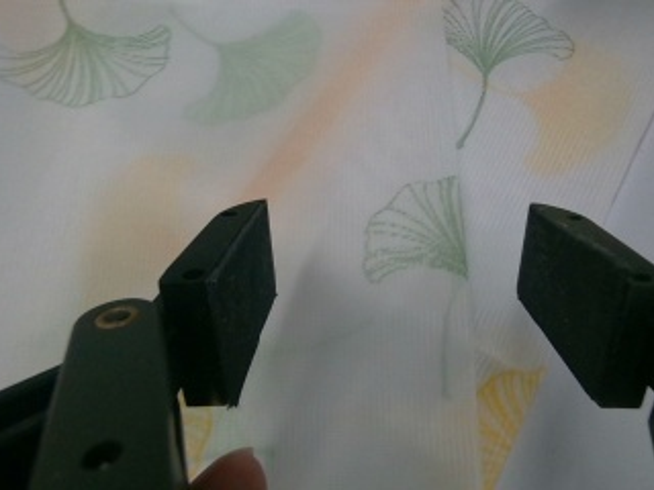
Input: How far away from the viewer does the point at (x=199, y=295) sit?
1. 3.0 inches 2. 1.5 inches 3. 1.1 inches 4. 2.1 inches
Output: 1.
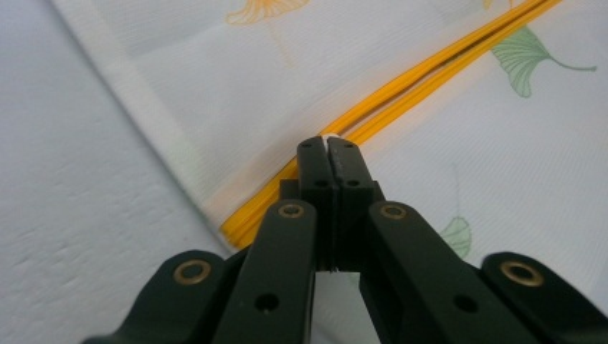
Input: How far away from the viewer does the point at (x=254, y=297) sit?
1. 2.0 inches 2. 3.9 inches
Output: 1.
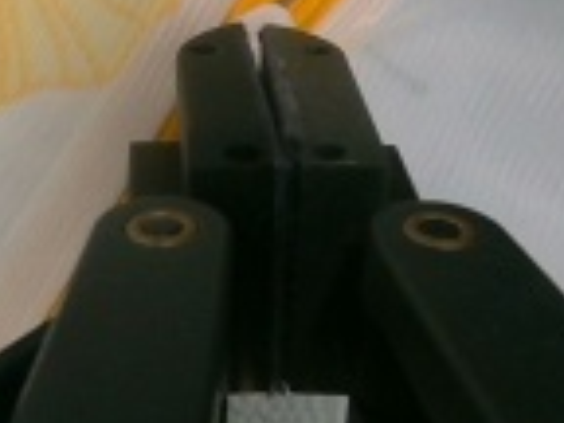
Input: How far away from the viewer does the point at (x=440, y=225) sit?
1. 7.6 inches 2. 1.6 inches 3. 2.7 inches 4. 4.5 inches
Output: 3.
